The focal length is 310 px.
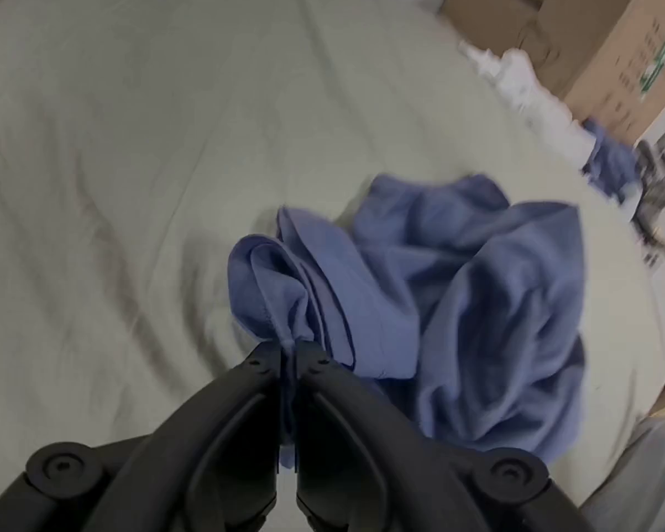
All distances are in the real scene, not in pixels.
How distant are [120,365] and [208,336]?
55 mm

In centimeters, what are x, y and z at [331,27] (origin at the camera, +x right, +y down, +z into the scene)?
(1.0, -38.3, 41.0)

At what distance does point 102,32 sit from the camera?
0.254 metres

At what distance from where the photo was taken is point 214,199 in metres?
0.210

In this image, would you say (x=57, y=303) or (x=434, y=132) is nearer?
(x=57, y=303)

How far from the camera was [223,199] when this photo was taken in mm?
213

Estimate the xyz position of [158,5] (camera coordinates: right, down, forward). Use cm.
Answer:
(-26.6, -40.5, 32.0)

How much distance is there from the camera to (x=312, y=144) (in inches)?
10.45

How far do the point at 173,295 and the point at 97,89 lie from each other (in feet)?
0.776

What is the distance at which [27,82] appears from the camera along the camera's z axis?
7.32 inches

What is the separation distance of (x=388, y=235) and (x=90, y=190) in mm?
228

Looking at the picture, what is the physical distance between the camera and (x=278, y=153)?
248mm

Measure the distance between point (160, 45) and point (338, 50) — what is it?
0.244 metres

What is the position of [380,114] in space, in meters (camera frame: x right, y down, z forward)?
(0.058, -0.167, 0.322)

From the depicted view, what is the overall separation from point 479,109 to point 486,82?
171mm

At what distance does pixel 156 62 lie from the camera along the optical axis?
25.4cm

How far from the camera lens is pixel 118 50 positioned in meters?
0.247

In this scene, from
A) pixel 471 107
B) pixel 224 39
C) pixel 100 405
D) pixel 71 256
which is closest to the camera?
pixel 100 405

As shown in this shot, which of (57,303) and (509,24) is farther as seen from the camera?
(509,24)

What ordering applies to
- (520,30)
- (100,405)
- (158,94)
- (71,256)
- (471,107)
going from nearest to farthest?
(100,405) < (71,256) < (158,94) < (471,107) < (520,30)

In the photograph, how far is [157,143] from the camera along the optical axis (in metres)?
0.213

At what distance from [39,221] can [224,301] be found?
14.9 centimetres

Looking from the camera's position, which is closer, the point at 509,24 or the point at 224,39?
the point at 224,39
